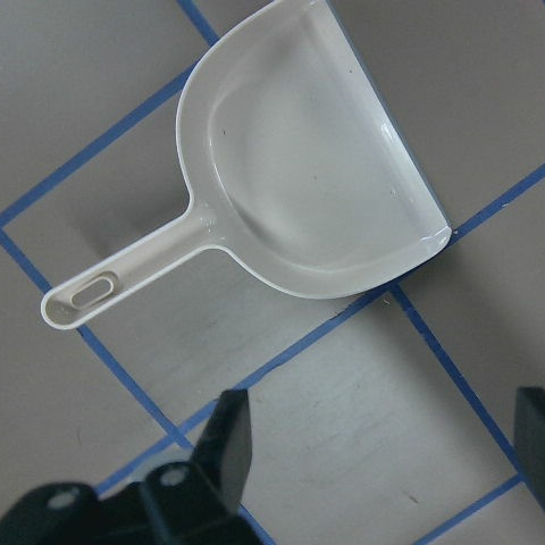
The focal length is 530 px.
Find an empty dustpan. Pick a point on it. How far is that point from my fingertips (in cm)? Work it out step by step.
Where the fingertips would meet: pixel (383, 400), depth ~ 15.9 cm
Empty dustpan: pixel (302, 170), depth ~ 44.4 cm
Ahead = object depth - fingertip depth = 44.4 - 15.9 = 28.5 cm
Right of the fingertips ~ -4.7 cm
Down from the fingertips ~ -12.3 cm
Straight-line distance = sqrt(ahead**2 + right**2 + down**2) = sqrt(28.5**2 + (-4.7)**2 + (-12.3)**2) = 31.4 cm
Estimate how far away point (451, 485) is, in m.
0.513
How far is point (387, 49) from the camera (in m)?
0.436
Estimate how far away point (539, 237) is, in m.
0.474
